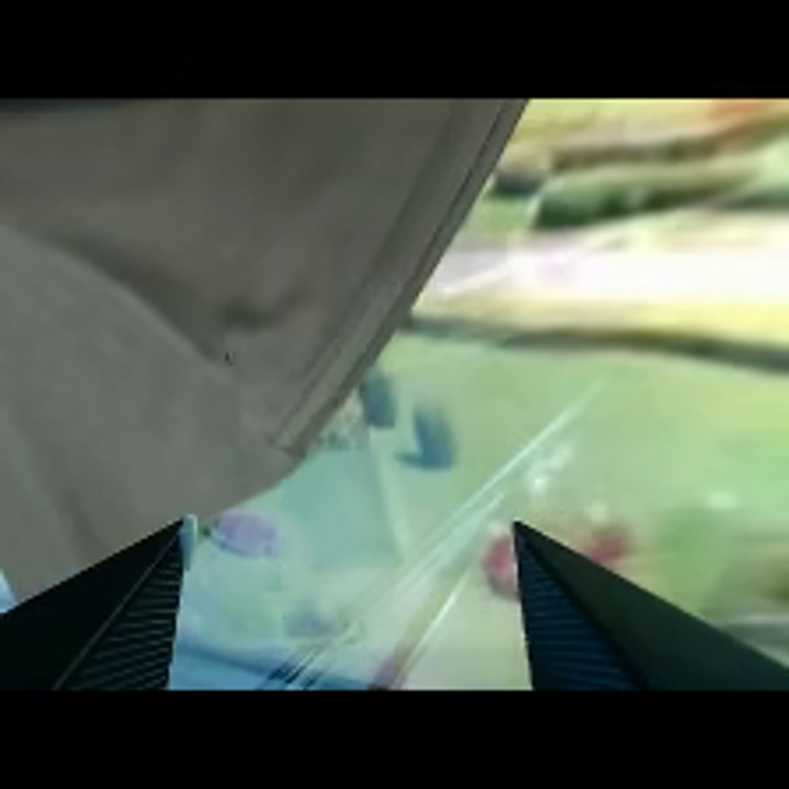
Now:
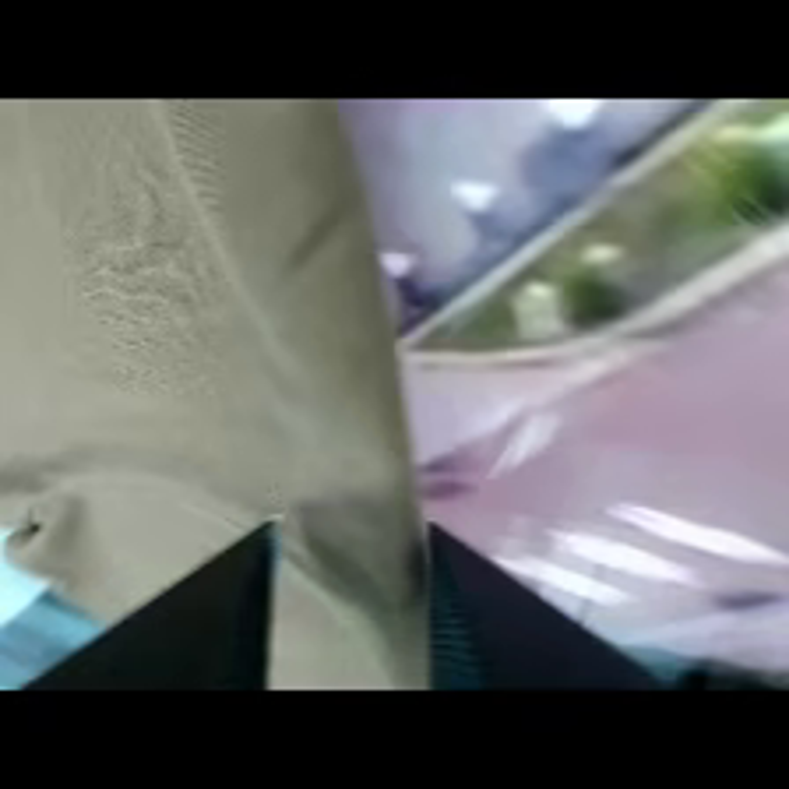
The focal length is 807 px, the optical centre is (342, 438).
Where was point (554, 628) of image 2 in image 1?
on the gripper
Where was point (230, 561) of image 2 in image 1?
on the gripper
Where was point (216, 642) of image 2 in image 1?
on the gripper
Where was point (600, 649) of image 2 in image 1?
on the gripper
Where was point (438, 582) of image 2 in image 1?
on the gripper
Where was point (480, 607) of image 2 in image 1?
on the gripper
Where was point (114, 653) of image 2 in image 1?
on the gripper
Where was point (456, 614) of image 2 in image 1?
on the gripper
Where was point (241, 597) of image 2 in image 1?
on the gripper
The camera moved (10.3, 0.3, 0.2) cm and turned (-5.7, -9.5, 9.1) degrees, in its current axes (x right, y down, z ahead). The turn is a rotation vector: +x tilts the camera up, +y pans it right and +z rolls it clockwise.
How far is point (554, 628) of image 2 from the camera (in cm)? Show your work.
Match in image 1: it moves with the camera, so can't triangulate
Estimated depth ≈ 11.9 cm
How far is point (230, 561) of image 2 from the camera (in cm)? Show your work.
Match in image 1: it moves with the camera, so can't triangulate
Estimated depth ≈ 13.9 cm
